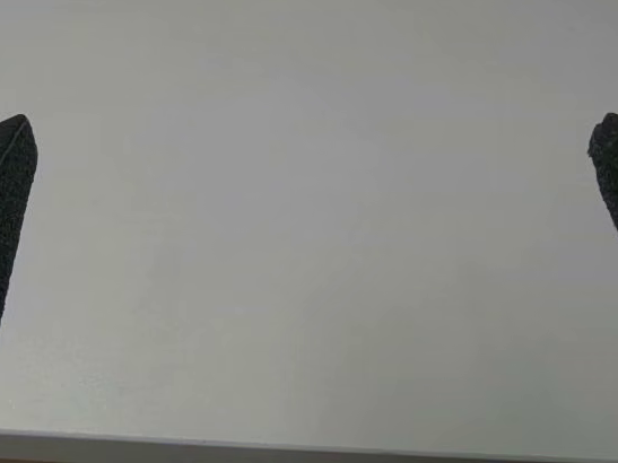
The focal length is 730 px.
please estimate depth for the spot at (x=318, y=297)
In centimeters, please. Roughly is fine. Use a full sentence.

From the viewpoint of this photo, the spot at (x=318, y=297) is 26cm away.

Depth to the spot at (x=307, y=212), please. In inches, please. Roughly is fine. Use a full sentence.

The spot at (x=307, y=212) is at a depth of 11in.

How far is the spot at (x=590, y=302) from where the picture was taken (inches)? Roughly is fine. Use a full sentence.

The z-distance from the camera to the spot at (x=590, y=302) is 11in.

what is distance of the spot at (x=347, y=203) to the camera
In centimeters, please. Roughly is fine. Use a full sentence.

The camera is separated from the spot at (x=347, y=203) by 29cm.

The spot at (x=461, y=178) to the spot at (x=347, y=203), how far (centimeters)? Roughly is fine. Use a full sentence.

Going straight from the spot at (x=461, y=178) to the spot at (x=347, y=203) covers 5cm.

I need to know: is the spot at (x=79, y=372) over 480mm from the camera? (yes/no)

no

